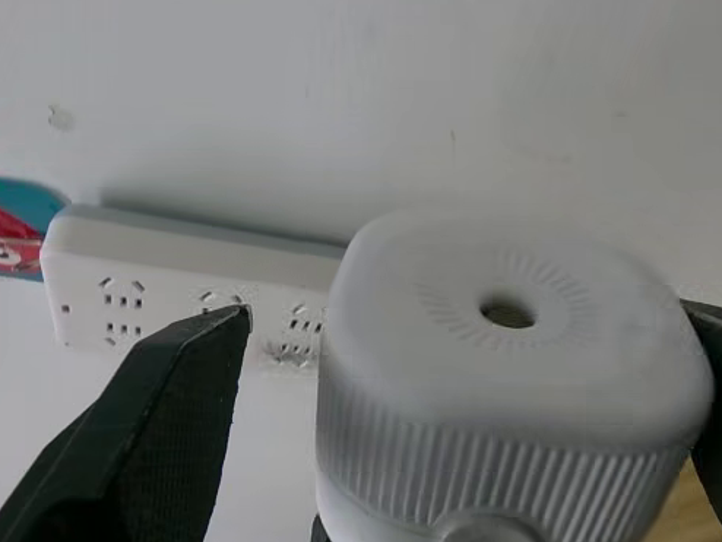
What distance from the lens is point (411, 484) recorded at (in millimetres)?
73

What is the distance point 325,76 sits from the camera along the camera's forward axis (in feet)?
0.69

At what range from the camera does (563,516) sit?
0.233 feet

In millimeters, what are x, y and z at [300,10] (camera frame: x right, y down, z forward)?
(-20, -88, 191)

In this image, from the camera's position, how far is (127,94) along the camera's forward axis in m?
0.22

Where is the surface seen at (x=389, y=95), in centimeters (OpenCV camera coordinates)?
(1.1, -6.7, 21.6)

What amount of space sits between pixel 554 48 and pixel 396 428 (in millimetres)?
176

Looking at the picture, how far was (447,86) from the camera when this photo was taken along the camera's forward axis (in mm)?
212

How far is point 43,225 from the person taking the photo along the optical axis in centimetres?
26.6

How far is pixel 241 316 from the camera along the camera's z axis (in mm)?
98

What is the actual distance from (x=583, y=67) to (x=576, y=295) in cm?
15.0

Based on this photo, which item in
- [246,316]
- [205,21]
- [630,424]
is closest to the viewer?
[630,424]

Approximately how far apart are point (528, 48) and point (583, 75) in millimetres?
25

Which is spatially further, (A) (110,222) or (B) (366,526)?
(A) (110,222)

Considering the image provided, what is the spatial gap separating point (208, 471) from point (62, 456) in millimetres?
27

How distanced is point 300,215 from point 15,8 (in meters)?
0.13

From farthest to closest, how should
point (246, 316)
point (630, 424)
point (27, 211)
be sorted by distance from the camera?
point (27, 211) → point (246, 316) → point (630, 424)

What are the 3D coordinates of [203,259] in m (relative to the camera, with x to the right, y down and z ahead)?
(-0.067, -0.005, 0.248)

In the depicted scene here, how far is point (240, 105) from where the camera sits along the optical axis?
0.729 feet

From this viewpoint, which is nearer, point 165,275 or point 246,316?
point 246,316

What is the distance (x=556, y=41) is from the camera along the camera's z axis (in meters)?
0.20

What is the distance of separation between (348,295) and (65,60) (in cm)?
17.7
